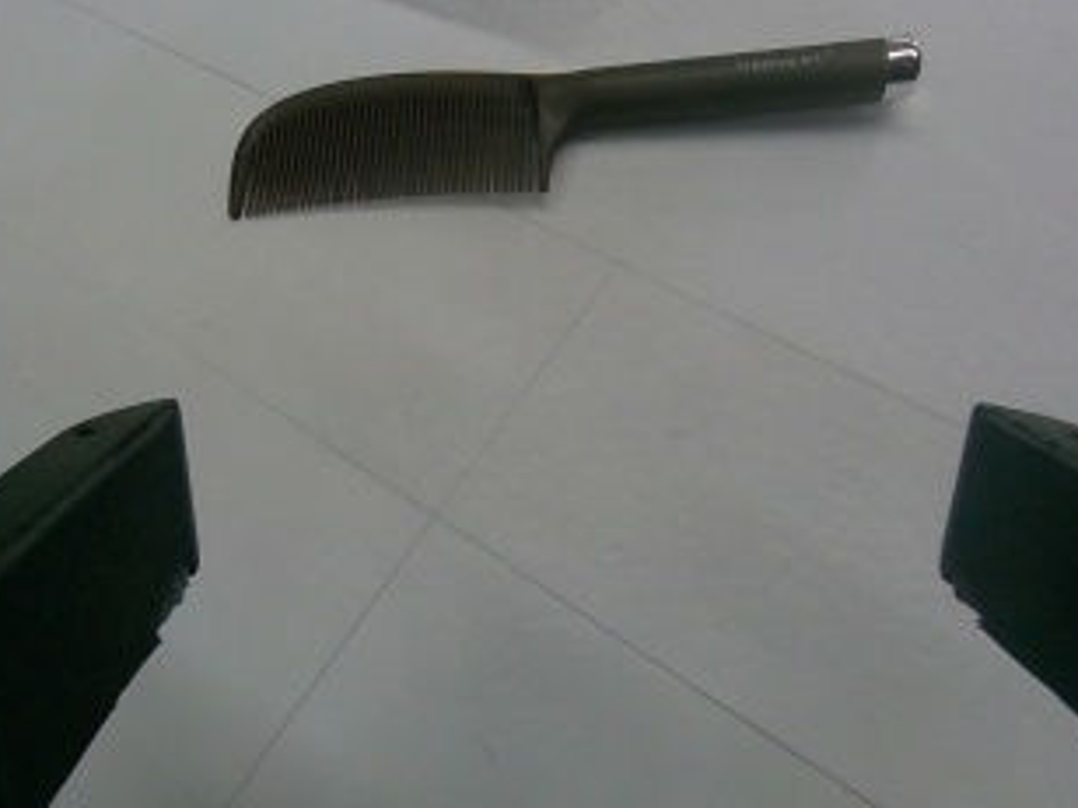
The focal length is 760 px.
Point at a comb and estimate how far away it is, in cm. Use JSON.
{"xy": [456, 131], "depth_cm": 24.8}
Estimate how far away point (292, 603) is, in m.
0.194
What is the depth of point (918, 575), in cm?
18.1
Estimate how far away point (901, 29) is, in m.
0.257
